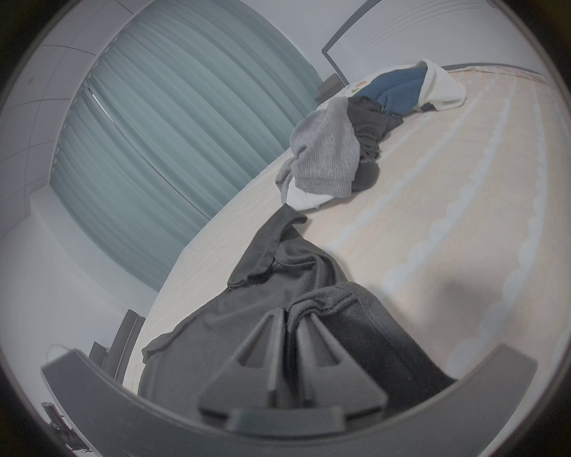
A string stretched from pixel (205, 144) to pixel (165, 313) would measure 1.31 m.
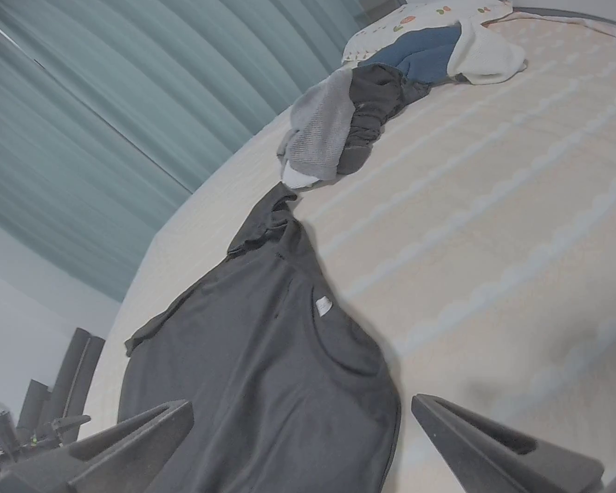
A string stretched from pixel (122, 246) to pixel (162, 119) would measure 1.16 m.
